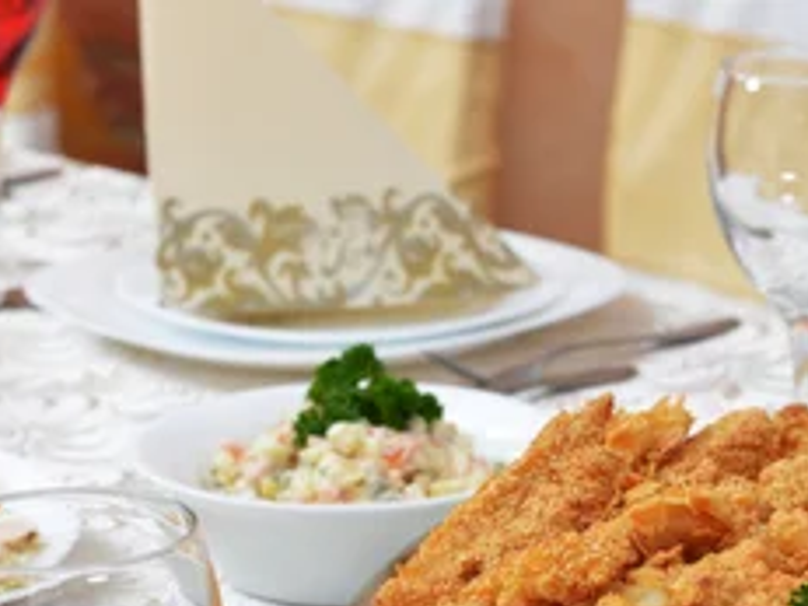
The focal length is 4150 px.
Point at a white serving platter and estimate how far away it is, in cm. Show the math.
Location: (183, 341)
Endpoints: (29, 299), (624, 285)
Apparent span = sqrt((624 - 29)**2 + (299 - 285)**2) = 595 px
Physical span ~ 26.9 cm
Distance from the camera = focal length * physical span / apparent span = 4150 * 26.9 / 595 = 187.6 cm
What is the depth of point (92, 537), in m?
1.064
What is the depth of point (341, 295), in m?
1.819
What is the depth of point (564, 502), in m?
1.310
